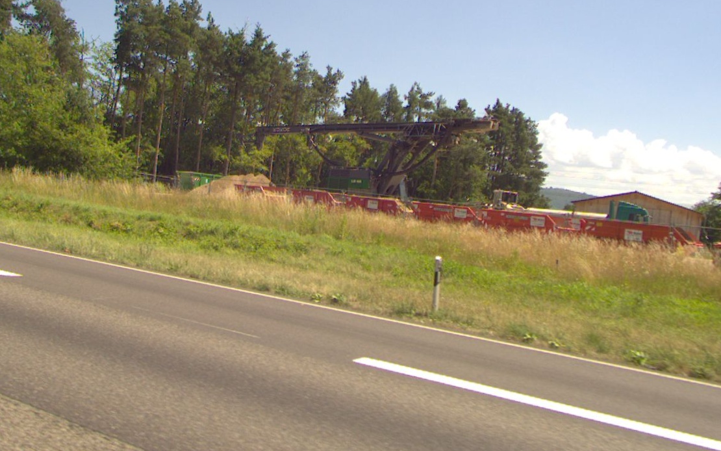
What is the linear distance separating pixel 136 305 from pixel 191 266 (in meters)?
5.76

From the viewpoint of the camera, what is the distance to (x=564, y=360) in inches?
369

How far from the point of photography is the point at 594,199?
65678 mm

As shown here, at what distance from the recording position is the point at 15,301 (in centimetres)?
763

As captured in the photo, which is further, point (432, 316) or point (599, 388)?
point (432, 316)

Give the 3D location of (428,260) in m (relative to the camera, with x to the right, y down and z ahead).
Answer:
(1.90, 0.97, 19.14)

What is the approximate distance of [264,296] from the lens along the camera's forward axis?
11.5m

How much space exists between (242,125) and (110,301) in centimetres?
6494

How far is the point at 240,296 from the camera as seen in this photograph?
441 inches

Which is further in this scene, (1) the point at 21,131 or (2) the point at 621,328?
(1) the point at 21,131

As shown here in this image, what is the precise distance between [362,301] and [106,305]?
509 centimetres

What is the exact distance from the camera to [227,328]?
8.01 m

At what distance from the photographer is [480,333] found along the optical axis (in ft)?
35.2

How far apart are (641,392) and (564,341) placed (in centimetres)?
281

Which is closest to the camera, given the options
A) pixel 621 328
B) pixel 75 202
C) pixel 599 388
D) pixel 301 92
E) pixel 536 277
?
pixel 599 388

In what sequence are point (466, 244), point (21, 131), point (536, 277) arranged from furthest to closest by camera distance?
point (21, 131) > point (466, 244) > point (536, 277)

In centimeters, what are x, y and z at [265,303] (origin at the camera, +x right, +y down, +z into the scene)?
(-163, 127, 1078)

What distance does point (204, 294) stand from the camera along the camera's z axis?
10813 millimetres

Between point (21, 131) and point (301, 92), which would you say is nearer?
point (21, 131)

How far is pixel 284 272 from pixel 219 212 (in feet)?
28.6

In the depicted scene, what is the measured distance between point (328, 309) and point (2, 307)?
17.7 feet

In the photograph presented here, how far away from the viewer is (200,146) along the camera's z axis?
209ft

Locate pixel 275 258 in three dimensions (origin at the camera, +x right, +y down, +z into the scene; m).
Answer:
(-2.38, 0.91, 17.72)
